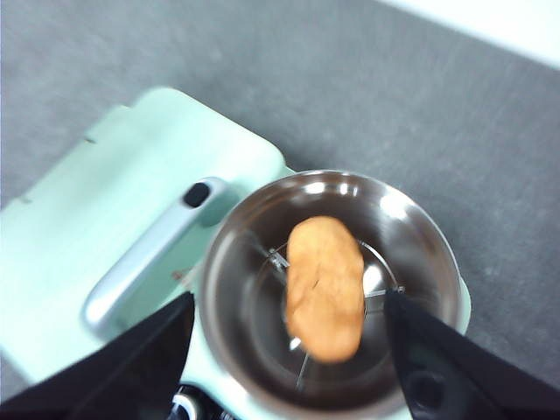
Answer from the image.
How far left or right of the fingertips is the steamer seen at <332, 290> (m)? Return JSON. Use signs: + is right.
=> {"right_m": 0.026}
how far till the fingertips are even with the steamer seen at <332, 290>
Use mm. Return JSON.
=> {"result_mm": 94}
